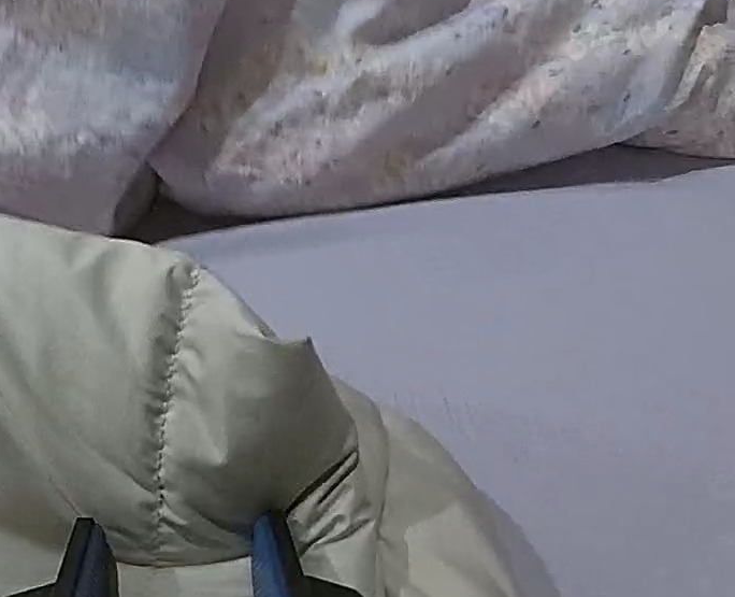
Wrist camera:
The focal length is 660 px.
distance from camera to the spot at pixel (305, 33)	29.7 cm.
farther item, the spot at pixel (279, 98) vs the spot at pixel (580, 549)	The spot at pixel (279, 98).
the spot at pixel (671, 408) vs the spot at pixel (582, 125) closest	The spot at pixel (671, 408).
